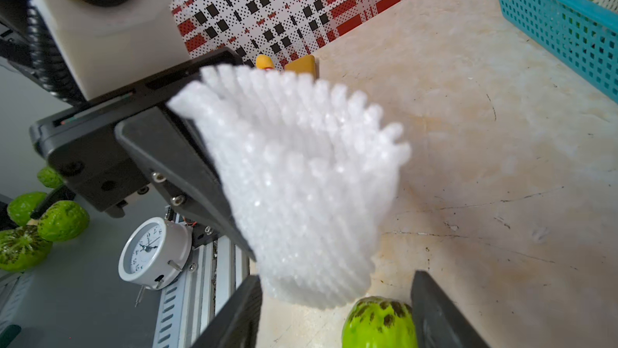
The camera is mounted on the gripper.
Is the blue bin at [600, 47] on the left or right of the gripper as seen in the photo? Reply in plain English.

It's right for the blue bin at [600, 47].

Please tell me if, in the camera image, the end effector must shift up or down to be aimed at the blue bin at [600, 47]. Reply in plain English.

Up.

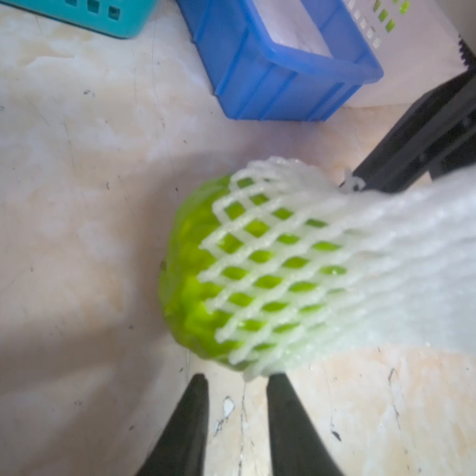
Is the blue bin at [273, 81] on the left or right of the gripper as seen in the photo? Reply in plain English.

It's right for the blue bin at [273, 81].

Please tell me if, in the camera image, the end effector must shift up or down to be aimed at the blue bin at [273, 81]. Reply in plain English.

Up.

